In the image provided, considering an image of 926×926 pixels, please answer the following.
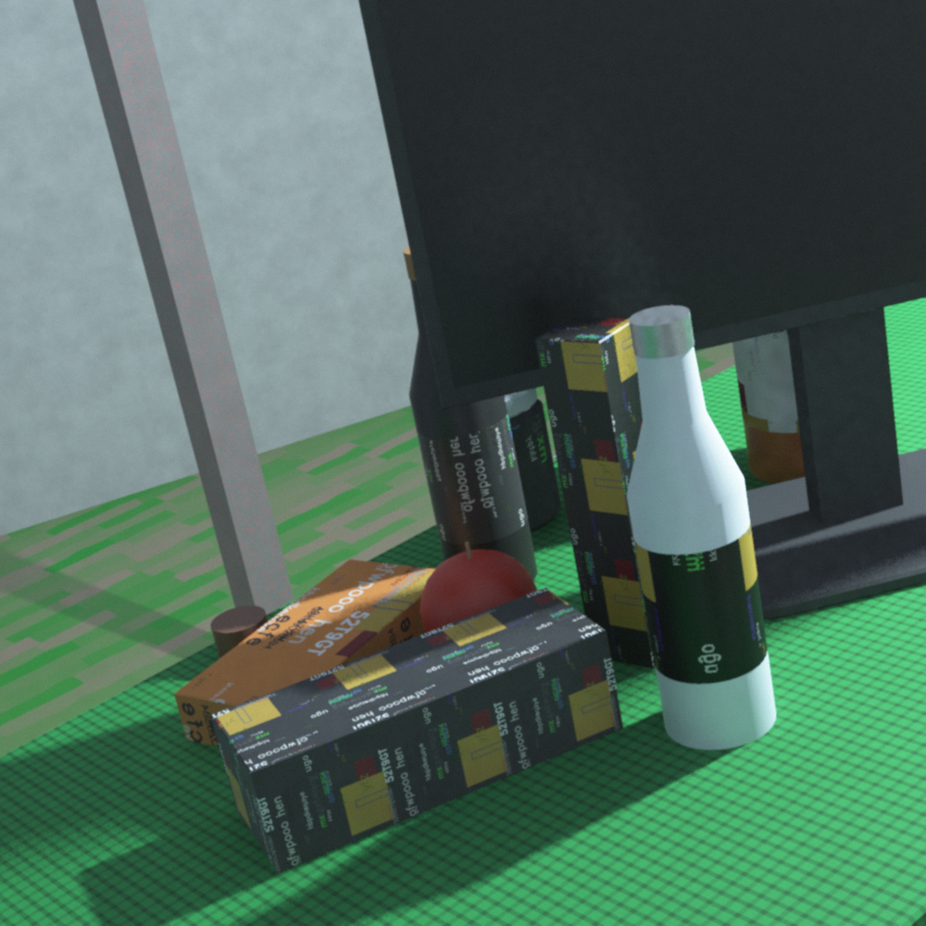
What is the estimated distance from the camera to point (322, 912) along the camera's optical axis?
808mm

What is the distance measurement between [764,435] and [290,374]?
2786 millimetres

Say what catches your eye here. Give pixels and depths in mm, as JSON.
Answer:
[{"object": "bottle", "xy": [694, 550], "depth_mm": 831}]

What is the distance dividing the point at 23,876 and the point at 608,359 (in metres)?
0.417

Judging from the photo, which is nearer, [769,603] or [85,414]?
[769,603]

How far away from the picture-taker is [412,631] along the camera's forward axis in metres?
1.030

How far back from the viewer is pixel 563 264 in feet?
3.209

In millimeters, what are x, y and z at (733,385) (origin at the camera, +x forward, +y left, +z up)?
(1364, -222, 63)

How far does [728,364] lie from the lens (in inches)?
151.91

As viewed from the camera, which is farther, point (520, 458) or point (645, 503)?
point (520, 458)

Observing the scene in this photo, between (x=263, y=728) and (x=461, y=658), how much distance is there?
11.1 centimetres

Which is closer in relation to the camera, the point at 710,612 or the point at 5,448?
the point at 710,612

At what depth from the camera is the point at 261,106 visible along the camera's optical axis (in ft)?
12.048

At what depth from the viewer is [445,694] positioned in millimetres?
857

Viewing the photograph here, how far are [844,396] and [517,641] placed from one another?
29.2 centimetres

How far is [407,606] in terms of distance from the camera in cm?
102.5

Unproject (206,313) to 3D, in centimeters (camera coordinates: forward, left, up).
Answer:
(257.4, 39.6, 23.1)

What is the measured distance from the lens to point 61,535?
3649 millimetres
